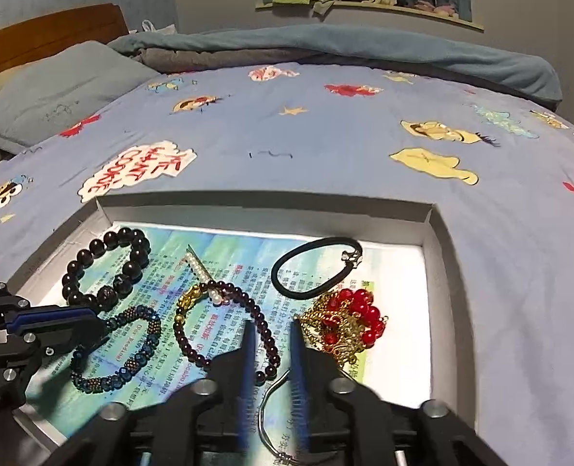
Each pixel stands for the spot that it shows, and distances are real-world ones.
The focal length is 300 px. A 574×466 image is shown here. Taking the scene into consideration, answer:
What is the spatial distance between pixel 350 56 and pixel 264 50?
29.9 cm

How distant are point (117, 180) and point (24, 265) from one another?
0.584 ft

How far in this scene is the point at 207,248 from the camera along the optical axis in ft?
0.693

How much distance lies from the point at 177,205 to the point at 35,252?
0.136 metres

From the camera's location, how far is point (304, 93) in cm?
57.7

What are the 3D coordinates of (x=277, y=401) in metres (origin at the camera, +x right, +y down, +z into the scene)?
(-0.003, 0.076, 0.120)

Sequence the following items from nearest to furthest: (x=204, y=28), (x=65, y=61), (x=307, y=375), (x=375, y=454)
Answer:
(x=375, y=454)
(x=307, y=375)
(x=65, y=61)
(x=204, y=28)

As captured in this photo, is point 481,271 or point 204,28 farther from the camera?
point 204,28

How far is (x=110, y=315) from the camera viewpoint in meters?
0.167

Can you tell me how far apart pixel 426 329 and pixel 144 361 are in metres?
0.154

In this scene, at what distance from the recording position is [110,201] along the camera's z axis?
245 mm

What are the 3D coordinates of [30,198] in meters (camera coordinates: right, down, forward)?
(-0.388, -0.064, 0.326)

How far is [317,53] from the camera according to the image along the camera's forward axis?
2.982 ft

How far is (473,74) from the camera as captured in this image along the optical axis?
2.451 feet

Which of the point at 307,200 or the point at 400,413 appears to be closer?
the point at 400,413

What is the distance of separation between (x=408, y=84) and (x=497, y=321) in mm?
709

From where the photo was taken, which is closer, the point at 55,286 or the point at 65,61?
the point at 55,286

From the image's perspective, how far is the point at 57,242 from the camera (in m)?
0.207

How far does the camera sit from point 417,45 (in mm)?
807

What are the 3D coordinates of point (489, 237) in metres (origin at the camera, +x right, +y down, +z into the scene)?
(0.160, 0.000, 0.195)

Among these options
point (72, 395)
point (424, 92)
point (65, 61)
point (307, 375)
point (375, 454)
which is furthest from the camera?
point (65, 61)

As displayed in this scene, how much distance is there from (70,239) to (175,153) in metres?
0.192

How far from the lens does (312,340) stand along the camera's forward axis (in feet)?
0.466
